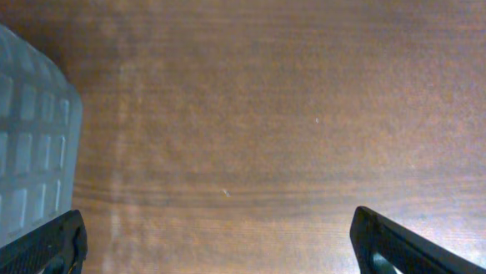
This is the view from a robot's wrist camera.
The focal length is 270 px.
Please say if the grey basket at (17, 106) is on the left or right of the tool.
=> left
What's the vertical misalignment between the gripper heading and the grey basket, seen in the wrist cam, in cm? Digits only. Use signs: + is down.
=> -1.0
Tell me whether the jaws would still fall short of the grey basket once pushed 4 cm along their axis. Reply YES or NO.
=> YES
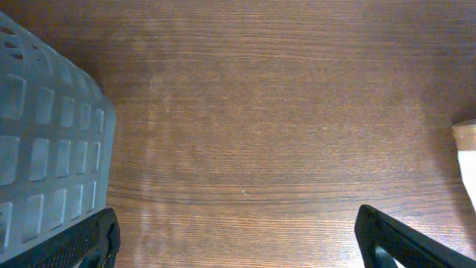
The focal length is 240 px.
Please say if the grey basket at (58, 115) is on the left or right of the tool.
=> left
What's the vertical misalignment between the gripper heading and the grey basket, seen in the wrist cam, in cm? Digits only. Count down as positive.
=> -1.0
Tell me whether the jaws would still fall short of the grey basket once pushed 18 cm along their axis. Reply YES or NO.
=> NO
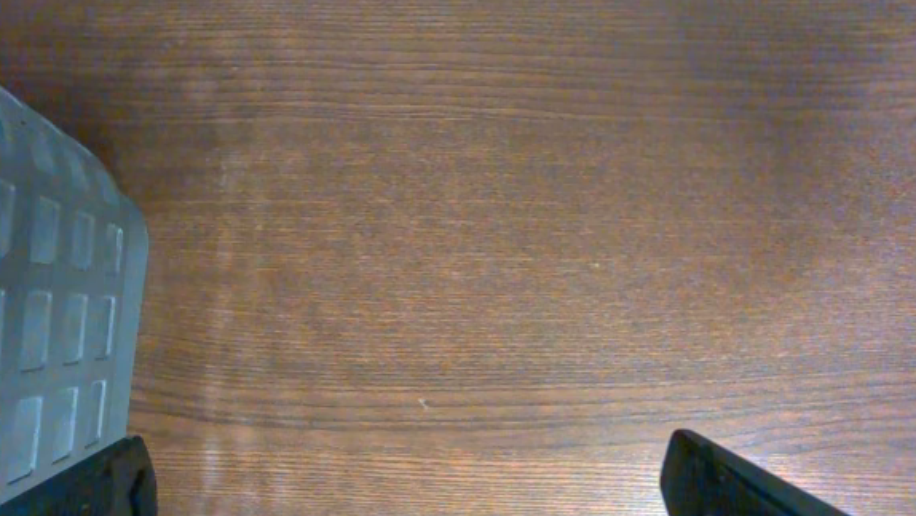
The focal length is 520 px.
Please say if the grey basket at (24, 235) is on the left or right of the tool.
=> left
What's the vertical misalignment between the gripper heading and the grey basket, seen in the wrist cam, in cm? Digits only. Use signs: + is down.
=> -1.0
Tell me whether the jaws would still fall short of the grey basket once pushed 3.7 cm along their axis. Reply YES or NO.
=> YES
